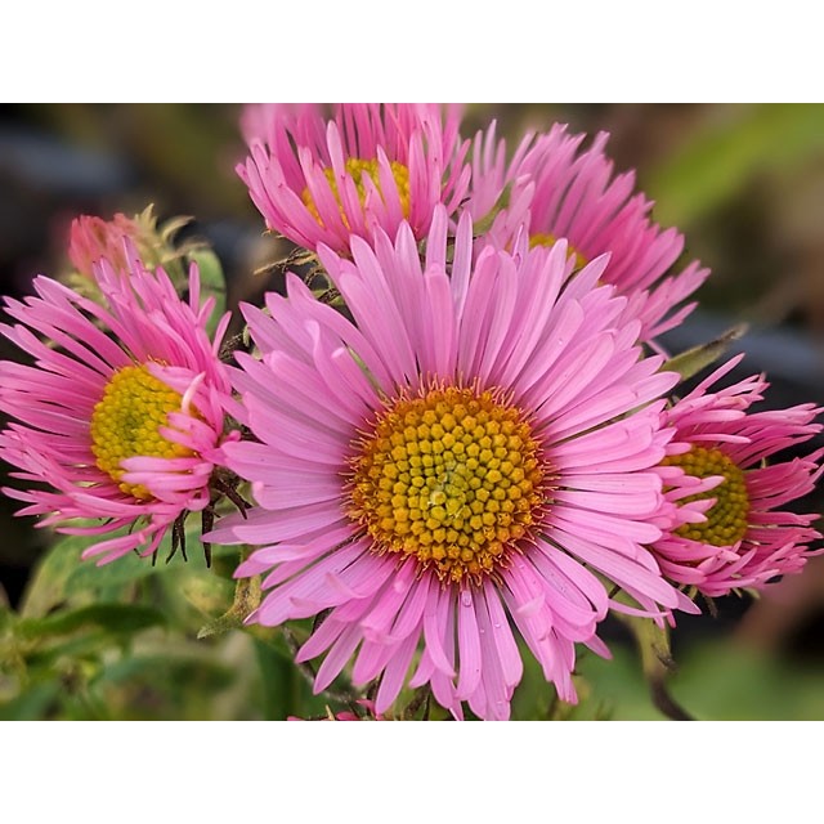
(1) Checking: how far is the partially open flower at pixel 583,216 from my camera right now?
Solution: 12.1 cm
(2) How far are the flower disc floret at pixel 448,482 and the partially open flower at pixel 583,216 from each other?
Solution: 2.6 cm
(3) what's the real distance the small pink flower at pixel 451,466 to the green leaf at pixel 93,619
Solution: 4.0 cm
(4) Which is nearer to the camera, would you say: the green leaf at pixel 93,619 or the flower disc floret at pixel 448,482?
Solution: The flower disc floret
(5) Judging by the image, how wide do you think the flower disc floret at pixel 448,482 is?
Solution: 1.5 cm
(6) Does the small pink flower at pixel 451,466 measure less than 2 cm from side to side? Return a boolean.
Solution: False
